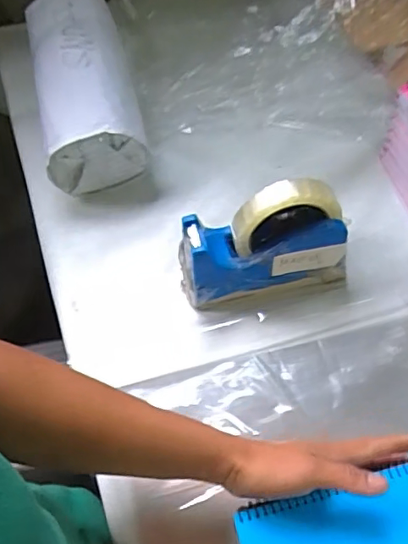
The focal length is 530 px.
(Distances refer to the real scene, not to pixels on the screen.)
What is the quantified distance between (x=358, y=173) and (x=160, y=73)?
27.3cm

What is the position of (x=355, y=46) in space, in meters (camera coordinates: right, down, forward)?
(0.156, -0.220, 0.569)

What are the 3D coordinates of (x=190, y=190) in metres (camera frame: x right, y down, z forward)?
(-0.012, -0.087, 0.638)

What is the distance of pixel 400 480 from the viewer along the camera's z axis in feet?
1.243

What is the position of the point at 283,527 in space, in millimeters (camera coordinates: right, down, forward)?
(59, 191, 369)

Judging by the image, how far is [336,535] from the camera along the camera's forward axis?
14.20 inches

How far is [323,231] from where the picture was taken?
1.630ft

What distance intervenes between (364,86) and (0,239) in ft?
2.777

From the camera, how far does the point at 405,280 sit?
21.44 inches

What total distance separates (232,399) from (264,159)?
0.312m

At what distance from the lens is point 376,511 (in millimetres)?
368

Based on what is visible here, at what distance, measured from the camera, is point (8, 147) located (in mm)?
1073

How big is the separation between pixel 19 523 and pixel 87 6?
61.2 cm

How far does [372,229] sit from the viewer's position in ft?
1.937

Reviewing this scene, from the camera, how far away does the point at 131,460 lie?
372mm

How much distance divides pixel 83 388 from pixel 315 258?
0.856ft

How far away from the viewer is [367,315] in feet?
1.733

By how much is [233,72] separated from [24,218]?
658 millimetres
